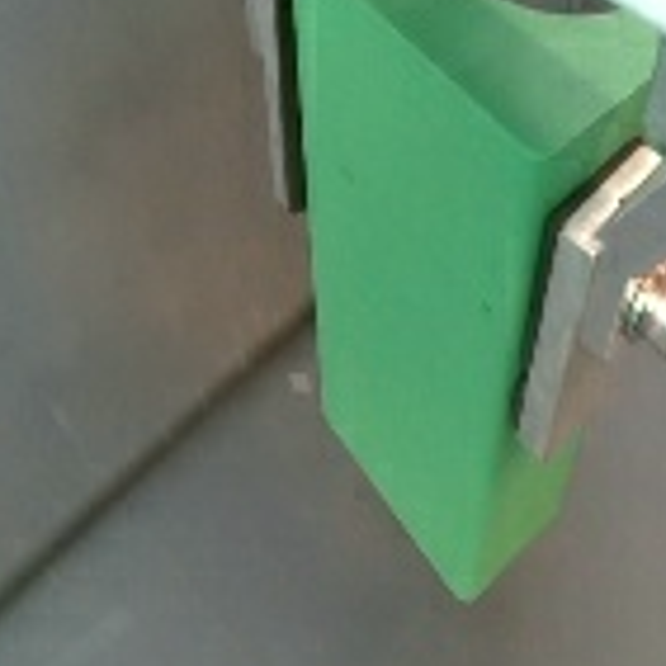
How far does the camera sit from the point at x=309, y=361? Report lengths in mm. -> 276
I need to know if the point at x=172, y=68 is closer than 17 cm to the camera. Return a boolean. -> false
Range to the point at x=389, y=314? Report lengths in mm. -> 170
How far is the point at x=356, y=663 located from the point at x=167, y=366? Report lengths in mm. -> 100
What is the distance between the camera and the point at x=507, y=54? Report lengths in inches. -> 4.9
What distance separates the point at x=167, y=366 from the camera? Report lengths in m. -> 0.255
